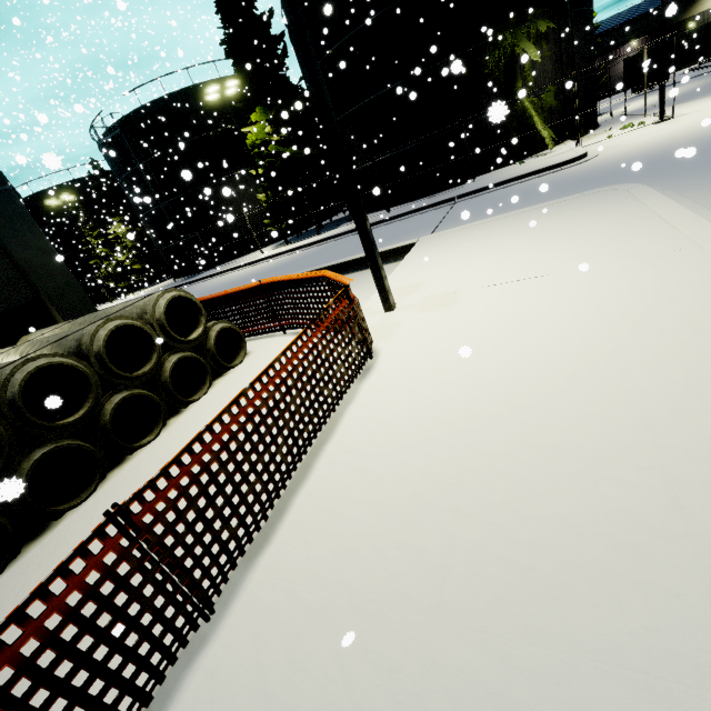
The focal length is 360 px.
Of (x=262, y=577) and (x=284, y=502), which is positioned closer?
(x=262, y=577)

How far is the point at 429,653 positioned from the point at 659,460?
73.7 inches

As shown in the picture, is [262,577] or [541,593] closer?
[541,593]

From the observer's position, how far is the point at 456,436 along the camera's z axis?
124 inches

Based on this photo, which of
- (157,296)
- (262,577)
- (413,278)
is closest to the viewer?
(262,577)

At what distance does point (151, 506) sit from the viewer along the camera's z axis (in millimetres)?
2201

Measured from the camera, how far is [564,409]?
297cm

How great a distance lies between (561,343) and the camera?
3768mm

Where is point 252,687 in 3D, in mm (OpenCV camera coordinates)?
(-573, 1849, 1982)

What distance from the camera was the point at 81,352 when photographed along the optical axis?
5047 millimetres

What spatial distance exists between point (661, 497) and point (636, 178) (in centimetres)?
1092

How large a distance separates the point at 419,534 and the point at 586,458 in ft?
4.23

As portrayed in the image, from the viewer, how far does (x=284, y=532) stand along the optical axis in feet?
9.36

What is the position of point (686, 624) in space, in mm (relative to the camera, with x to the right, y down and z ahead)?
(1488, 1213, 1601)

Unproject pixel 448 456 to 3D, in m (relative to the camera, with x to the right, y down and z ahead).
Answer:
(0.77, 0.84, 2.96)

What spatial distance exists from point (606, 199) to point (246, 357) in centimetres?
857

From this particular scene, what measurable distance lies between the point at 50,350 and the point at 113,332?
0.90m

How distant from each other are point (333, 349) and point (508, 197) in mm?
12543

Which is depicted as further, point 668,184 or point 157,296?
point 668,184

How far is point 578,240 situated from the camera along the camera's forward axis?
6.24 metres

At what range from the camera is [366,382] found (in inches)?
176

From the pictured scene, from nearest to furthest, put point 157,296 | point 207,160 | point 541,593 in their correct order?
point 541,593
point 157,296
point 207,160

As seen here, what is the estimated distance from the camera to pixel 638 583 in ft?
5.92
